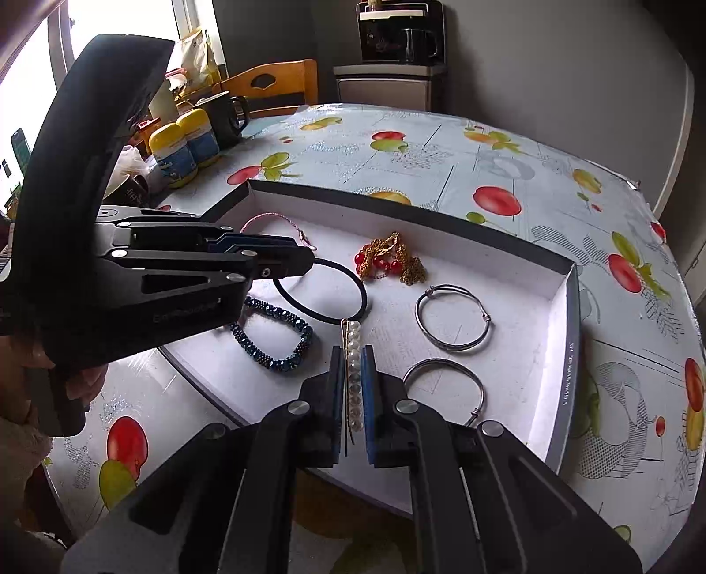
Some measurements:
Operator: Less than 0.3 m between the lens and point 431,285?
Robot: Yes
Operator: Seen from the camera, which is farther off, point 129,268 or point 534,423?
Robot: Point 534,423
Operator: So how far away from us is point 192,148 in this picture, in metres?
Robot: 0.359 m
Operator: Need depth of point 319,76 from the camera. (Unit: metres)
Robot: 0.541 m
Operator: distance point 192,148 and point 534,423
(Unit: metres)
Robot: 0.546 m
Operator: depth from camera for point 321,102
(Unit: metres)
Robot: 0.600 m
